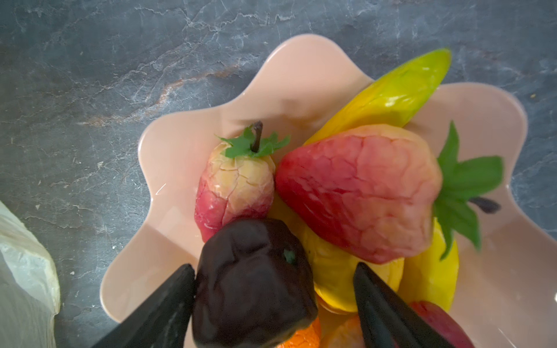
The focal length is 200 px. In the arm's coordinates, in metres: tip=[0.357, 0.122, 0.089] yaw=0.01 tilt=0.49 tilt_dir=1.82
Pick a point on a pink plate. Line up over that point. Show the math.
Pink plate: pixel (308, 80)
Where the gripper would land: (275, 280)
Error right in the picture ≈ 0.017 m
Error up in the picture ≈ 0.104 m
Picture right, in the arm's axes = (cos(yaw), sin(yaw)) = (cos(0.01), sin(0.01)) = (1.000, 0.010)
Picture up, in the arm's axes = (-sin(yaw), cos(yaw)) = (-0.010, 1.000)
Move = error right × picture right + error up × picture up = 0.017 × (1.000, 0.010) + 0.104 × (-0.010, 1.000) = (0.016, 0.104) m
New position = tip + move = (0.357, 0.122) + (0.016, 0.104) = (0.373, 0.226) m
Length of the move = √(0.016² + 0.104²) = 0.105 m
Lined up before moving (within 0.02 m)? 0.105 ≥ 0.02, so no
